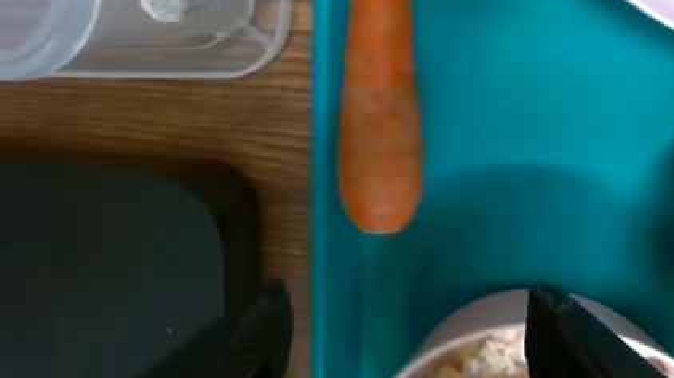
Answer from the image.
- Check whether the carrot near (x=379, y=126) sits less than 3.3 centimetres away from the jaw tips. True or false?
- false
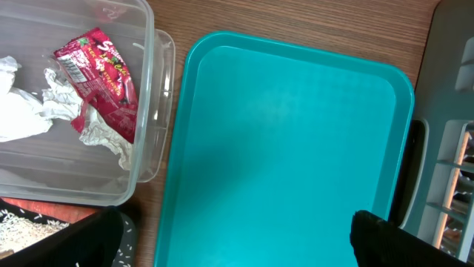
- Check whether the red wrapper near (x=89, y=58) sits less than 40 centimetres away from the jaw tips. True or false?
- true
